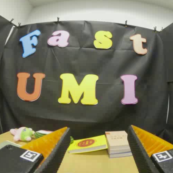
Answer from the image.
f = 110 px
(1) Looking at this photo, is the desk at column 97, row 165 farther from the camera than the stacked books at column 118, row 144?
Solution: No.
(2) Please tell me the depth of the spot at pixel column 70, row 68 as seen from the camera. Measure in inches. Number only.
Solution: 45.3
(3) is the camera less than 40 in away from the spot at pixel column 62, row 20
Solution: No.
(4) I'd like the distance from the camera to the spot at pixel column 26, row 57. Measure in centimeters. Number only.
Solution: 119.3
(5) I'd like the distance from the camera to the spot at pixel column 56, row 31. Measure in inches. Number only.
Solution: 50.2
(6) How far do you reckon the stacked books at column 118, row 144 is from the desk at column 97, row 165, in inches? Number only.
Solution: 8.2
